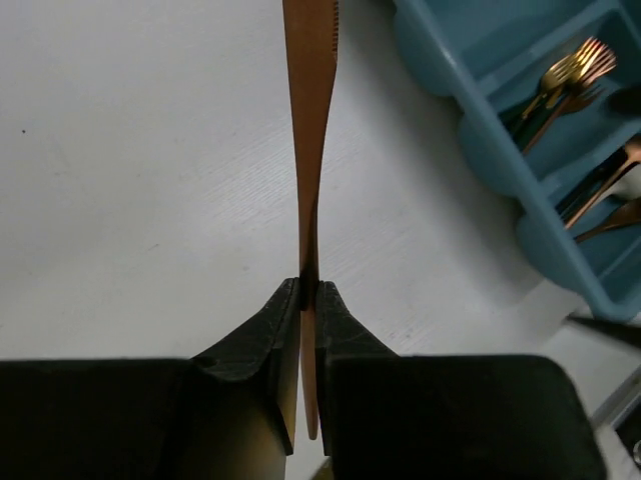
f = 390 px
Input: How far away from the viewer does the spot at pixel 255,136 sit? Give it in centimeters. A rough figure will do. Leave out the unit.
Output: 37
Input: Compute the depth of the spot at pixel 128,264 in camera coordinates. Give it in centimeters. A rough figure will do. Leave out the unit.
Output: 34
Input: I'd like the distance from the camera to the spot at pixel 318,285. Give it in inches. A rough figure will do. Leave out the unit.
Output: 5
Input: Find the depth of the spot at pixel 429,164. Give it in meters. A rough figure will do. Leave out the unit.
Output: 0.42
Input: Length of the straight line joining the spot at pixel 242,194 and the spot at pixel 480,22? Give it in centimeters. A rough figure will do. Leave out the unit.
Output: 33
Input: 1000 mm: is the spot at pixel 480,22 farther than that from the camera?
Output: no
